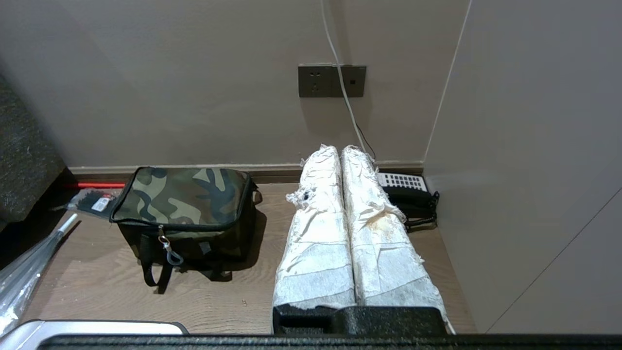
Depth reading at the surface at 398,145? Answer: 0.987 meters
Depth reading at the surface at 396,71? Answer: 0.817 meters
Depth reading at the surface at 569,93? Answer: 0.446 meters
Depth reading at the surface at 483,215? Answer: 0.683 meters
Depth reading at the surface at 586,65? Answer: 0.416 meters
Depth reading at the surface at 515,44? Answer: 0.559 meters
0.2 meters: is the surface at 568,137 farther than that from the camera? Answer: Yes
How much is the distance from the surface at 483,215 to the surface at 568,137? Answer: 0.274 meters
